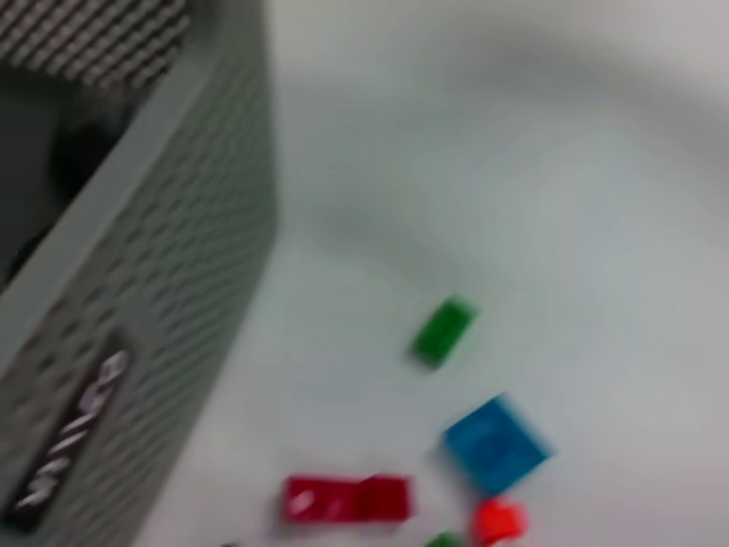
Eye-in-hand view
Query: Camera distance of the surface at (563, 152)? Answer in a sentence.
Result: In camera coordinates, the surface at (563, 152) has a depth of 15.4 in.
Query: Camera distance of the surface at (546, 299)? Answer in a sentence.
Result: In camera coordinates, the surface at (546, 299) has a depth of 13.2 in.
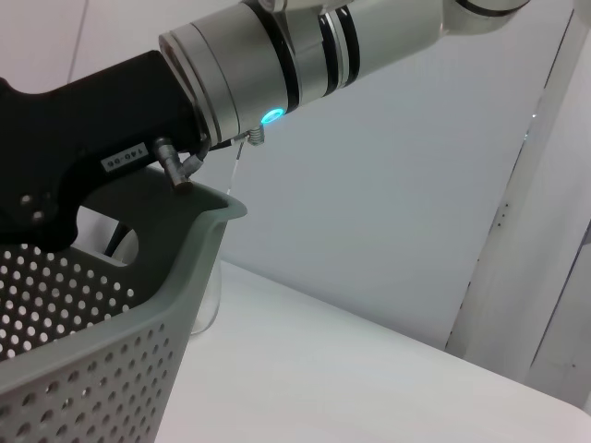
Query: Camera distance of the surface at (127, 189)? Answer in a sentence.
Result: In camera coordinates, the surface at (127, 189) has a depth of 13.0 in.
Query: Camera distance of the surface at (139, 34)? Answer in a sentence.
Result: In camera coordinates, the surface at (139, 34) has a depth of 22.8 in.
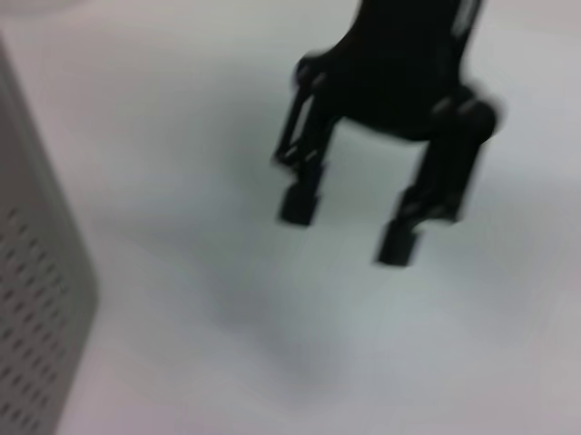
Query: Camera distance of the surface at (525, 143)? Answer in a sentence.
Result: In camera coordinates, the surface at (525, 143) has a depth of 14.2 in.
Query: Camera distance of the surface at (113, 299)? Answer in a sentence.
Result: In camera coordinates, the surface at (113, 299) has a depth of 11.2 in.
